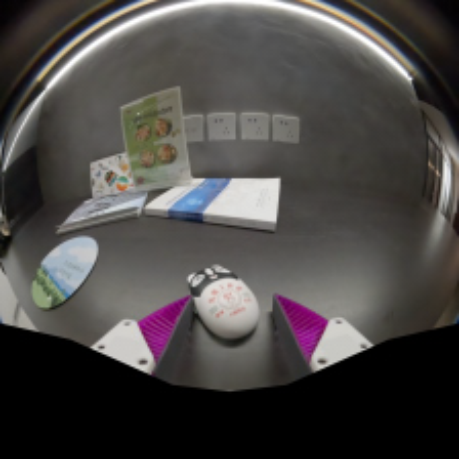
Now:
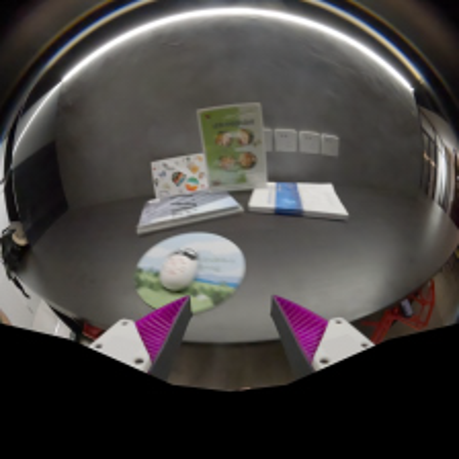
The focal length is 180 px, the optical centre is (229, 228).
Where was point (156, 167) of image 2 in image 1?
[94, 166]
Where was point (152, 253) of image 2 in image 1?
[52, 253]
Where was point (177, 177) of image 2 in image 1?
[109, 176]
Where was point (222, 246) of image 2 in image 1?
[87, 253]
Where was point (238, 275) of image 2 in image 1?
[75, 286]
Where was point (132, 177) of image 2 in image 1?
[81, 177]
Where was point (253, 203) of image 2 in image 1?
[150, 205]
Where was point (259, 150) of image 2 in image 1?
[179, 141]
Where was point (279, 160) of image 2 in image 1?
[215, 152]
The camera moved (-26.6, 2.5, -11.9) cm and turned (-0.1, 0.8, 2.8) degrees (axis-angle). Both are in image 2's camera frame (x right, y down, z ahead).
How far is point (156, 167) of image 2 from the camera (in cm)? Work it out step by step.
In image 1: (94, 166)
Lens distortion: too large to triangulate
Estimated depth ≈ 62.6 cm
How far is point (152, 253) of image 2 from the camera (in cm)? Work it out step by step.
In image 1: (52, 253)
Lens distortion: too large to triangulate
Estimated depth ≈ 37.8 cm
